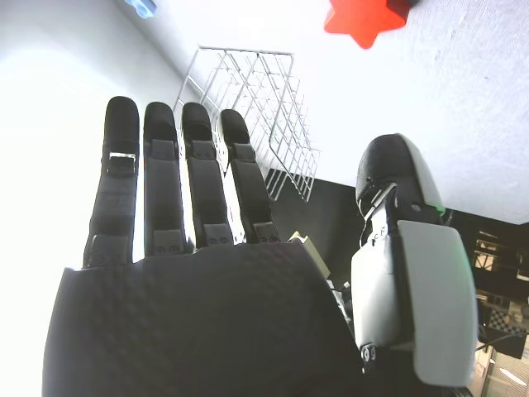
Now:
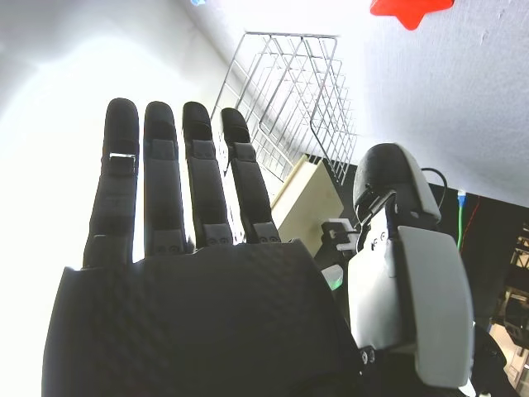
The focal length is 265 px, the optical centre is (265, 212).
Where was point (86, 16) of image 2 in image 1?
[13, 26]
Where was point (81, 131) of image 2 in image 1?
[10, 153]
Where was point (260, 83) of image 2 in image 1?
[218, 98]
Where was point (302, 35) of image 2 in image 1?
[258, 52]
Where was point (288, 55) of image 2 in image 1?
[245, 70]
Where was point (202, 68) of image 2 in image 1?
[155, 83]
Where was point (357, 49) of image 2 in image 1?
[314, 66]
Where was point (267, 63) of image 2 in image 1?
[224, 78]
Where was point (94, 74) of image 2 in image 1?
[25, 90]
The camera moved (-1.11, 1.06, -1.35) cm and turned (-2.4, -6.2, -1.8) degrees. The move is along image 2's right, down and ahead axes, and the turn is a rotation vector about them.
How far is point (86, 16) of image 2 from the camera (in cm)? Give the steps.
Same point in image 1: (13, 26)
Lens distortion: too large to triangulate
Estimated depth ≈ 18.2 cm
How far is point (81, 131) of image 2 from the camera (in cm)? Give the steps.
Same point in image 1: (10, 153)
Lens distortion: too large to triangulate
Estimated depth ≈ 20.6 cm
